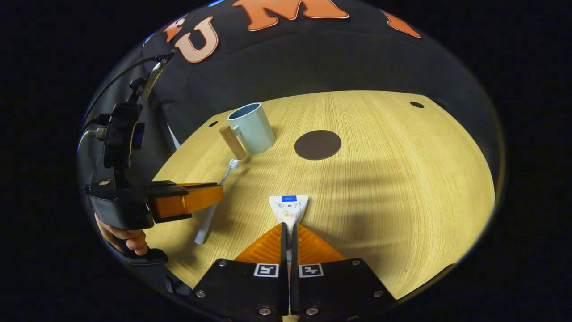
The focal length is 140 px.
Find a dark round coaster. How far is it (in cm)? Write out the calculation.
Position in the image: (318, 144)
Edges: (294, 148), (340, 141)
Size in pixels = sqrt((340 - 294)^2 + (148 - 141)^2) = 47 px
Real size: about 9.4 cm
Depth = focal length * real size / size in pixels = 140 * 9.4 / 47 = 28.0 cm
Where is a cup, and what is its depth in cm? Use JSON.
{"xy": [247, 120], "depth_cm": 24.8}
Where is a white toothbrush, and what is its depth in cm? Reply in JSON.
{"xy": [233, 164], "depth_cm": 25.1}
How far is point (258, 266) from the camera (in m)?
0.063
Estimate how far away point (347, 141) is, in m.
0.263
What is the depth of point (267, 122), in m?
0.290
